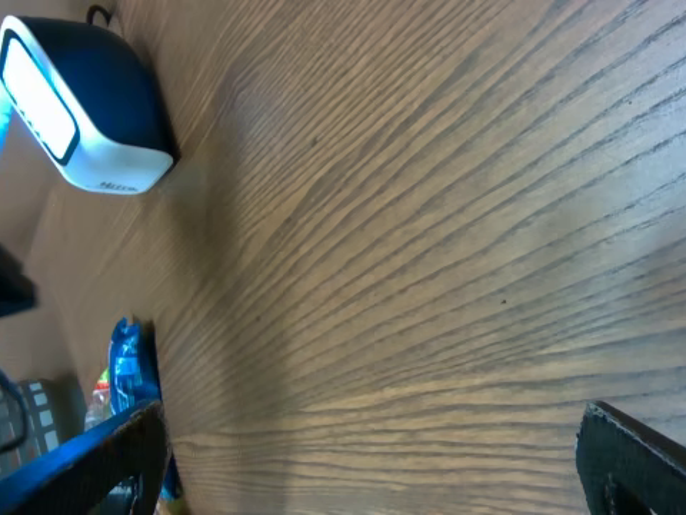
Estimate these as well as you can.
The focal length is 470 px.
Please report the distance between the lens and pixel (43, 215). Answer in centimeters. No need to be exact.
It's about 72 cm away.
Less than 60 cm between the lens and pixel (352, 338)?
Yes.
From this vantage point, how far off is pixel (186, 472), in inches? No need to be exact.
It's about 19 in away.
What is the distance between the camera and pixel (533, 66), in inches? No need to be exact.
Estimated at 6 in.
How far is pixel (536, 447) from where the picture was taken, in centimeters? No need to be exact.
Approximately 19 cm.
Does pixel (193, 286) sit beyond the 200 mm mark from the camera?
Yes.
